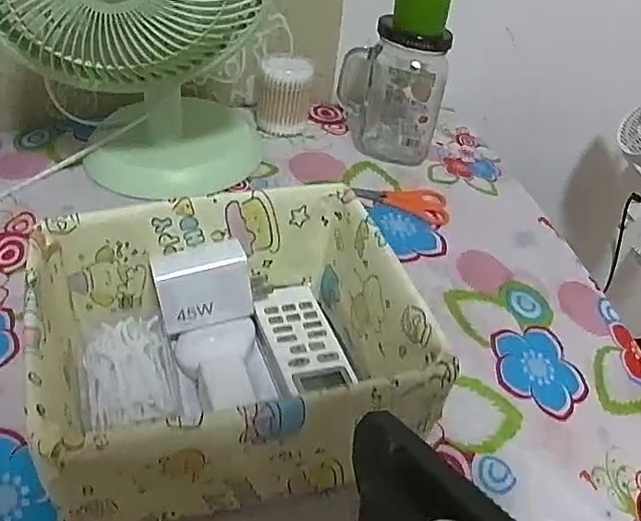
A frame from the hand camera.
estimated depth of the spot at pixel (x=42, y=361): 23.4 cm.
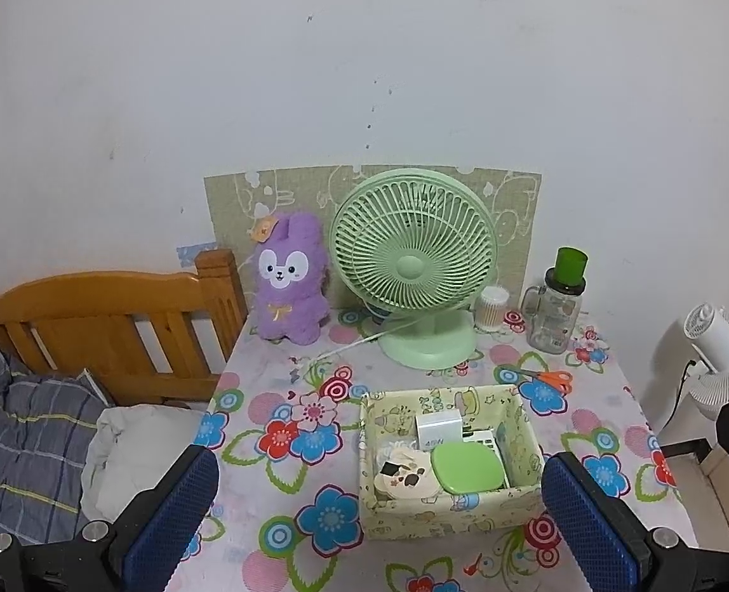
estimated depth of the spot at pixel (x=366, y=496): 34.2 cm.
